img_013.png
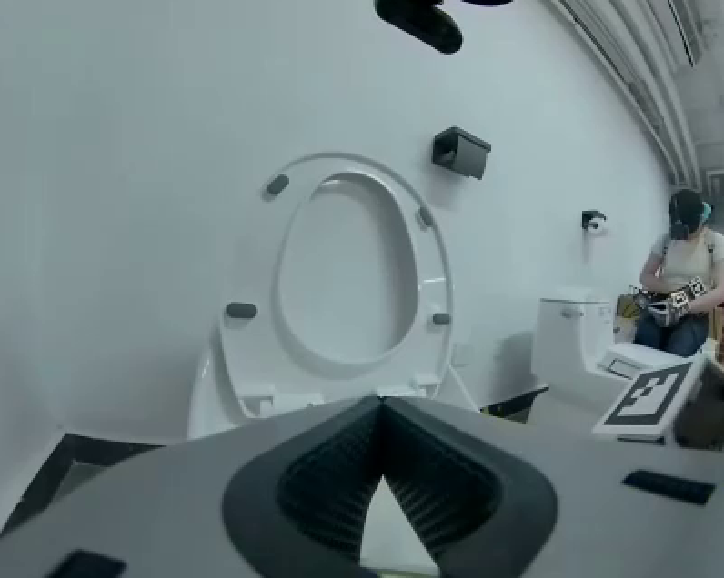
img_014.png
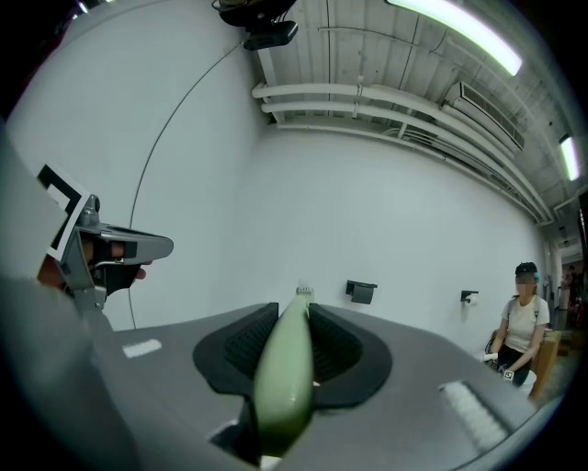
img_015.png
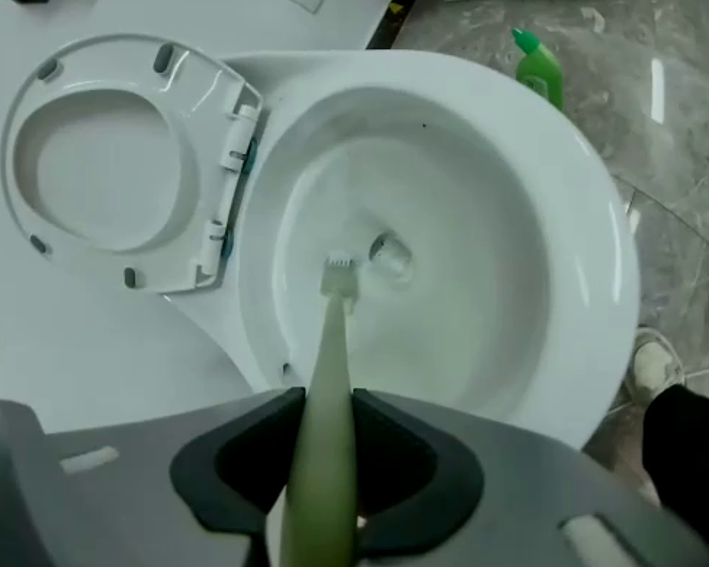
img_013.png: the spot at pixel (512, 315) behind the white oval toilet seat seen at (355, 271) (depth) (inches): 24.4
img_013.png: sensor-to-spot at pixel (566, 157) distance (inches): 44.5
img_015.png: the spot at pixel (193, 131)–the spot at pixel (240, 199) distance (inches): 4.6
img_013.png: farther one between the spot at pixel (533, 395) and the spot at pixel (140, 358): spot at pixel (533, 395)
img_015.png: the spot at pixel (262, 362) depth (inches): 10.3
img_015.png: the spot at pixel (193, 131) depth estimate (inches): 8.0
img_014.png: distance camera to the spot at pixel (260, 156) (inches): 51.3
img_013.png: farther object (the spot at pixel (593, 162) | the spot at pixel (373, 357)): spot at pixel (593, 162)
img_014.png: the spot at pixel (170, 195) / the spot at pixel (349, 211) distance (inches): 46.3
